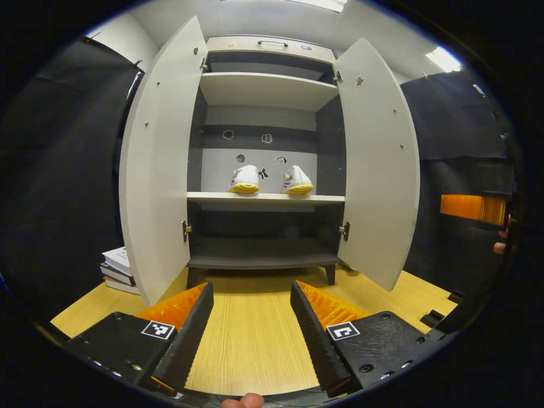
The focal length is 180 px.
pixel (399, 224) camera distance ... 312mm
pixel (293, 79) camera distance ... 467mm
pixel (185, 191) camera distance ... 443mm
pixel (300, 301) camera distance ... 118mm
